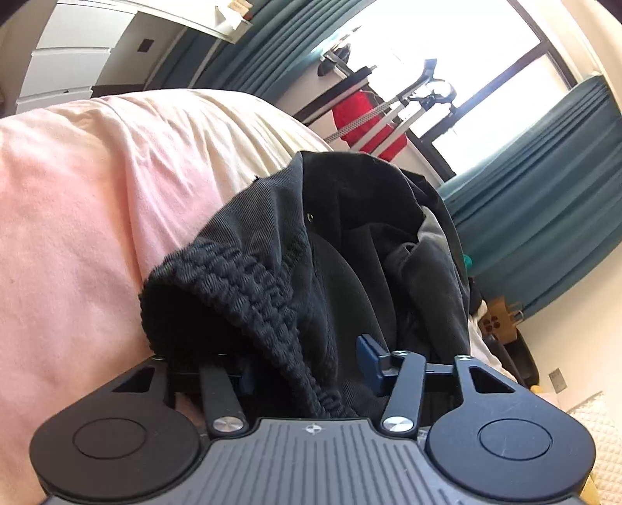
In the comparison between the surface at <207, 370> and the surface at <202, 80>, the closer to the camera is the surface at <207, 370>.
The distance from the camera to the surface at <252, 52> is 4 ft.
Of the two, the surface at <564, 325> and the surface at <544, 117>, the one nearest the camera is the surface at <544, 117>.
